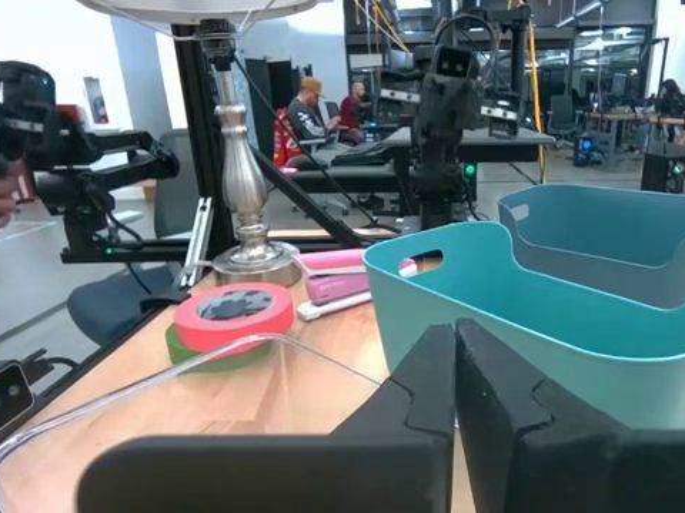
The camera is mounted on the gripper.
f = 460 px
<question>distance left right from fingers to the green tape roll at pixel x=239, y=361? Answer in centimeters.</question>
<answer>Looks like 18.3 cm to the left.</answer>
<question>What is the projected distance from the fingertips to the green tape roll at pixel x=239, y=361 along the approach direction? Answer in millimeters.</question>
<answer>Around 299 mm to go.</answer>
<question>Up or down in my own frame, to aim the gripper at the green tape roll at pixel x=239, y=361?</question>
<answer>It's down.</answer>
